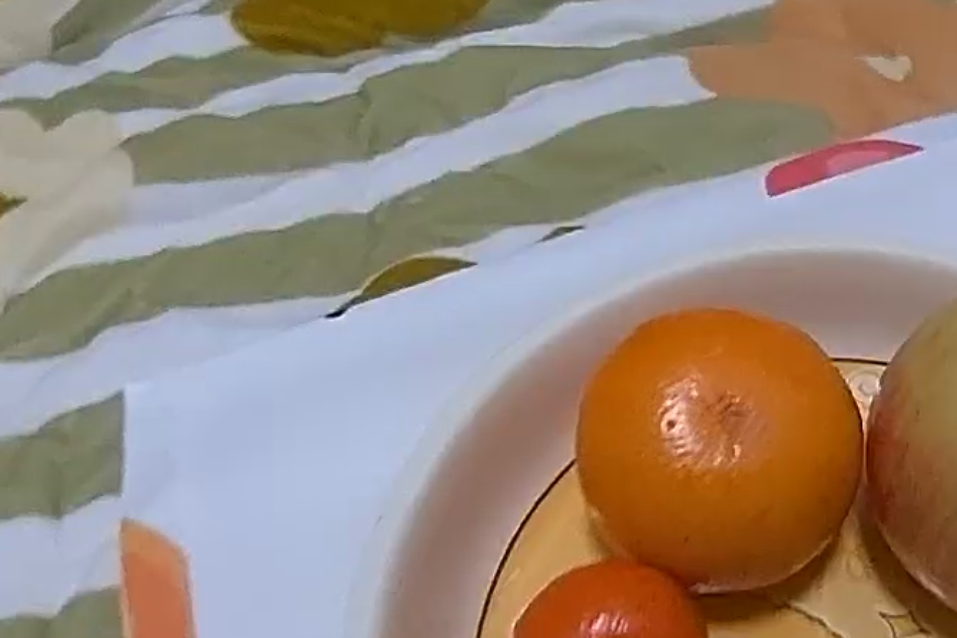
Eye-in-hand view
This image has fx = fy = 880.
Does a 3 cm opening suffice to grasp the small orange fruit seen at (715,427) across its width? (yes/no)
No.
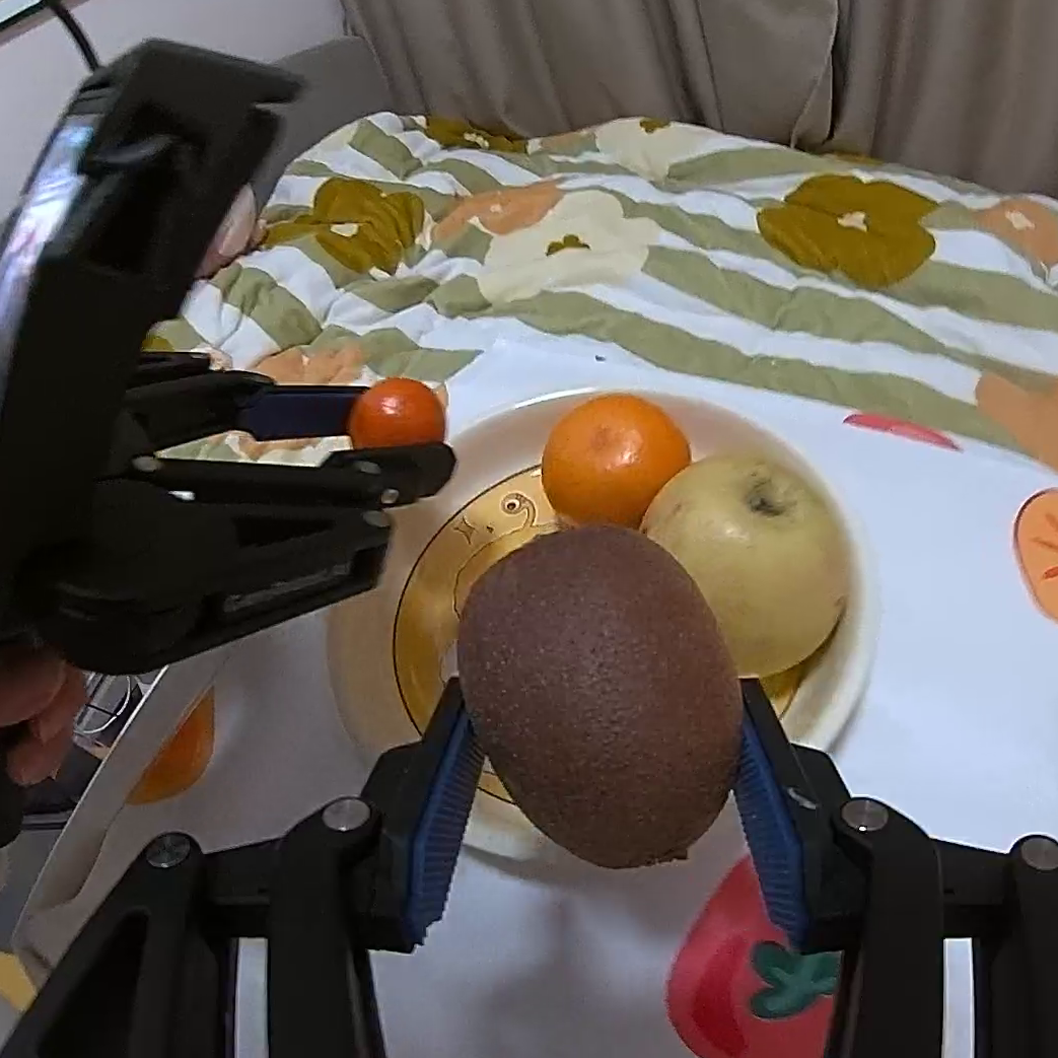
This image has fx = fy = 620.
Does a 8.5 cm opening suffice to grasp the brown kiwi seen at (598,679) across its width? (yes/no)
Yes.
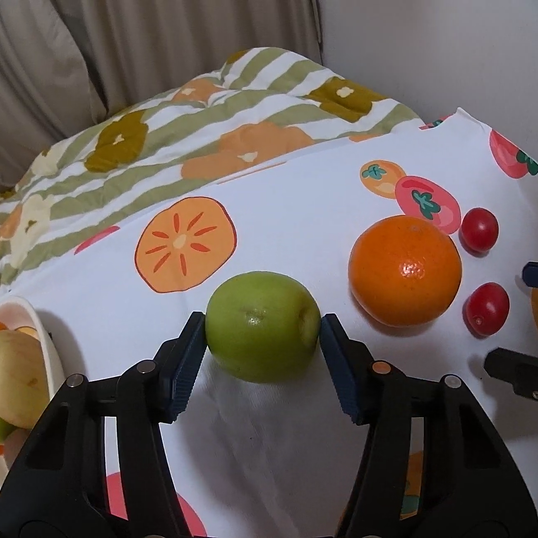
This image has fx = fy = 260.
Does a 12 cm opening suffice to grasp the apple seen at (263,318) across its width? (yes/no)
Yes.
